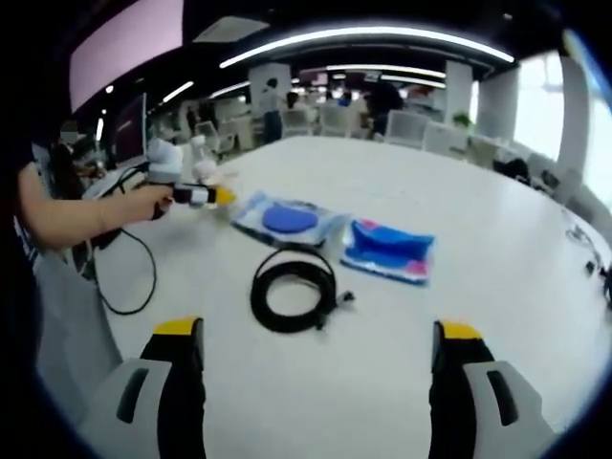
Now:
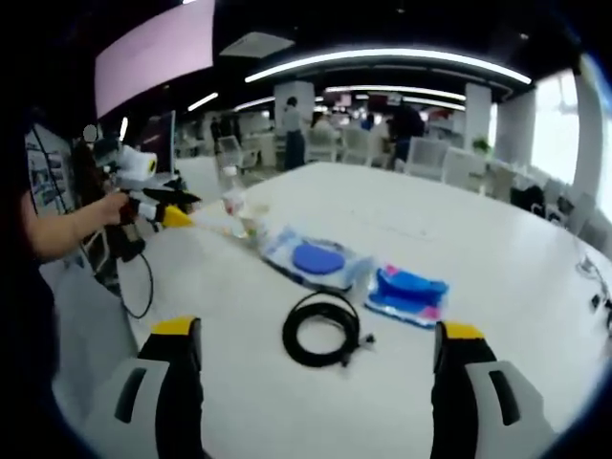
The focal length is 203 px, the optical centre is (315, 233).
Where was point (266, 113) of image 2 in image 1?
[242, 98]
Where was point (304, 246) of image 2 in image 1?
[275, 208]
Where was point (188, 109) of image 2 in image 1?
[164, 100]
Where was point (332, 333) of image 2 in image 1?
[305, 292]
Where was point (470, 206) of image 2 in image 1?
[452, 172]
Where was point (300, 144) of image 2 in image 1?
[278, 125]
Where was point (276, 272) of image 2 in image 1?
[245, 235]
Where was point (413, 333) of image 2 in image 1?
[397, 289]
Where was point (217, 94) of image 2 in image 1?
[192, 82]
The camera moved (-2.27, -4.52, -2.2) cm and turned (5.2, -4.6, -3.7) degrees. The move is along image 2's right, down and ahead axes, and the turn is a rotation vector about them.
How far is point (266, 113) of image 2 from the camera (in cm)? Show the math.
In image 1: (242, 98)
Lens distortion: too large to triangulate
Depth ≈ 484.3 cm
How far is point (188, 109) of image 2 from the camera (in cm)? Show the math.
In image 1: (164, 100)
Lens distortion: too large to triangulate
Depth ≈ 395.1 cm
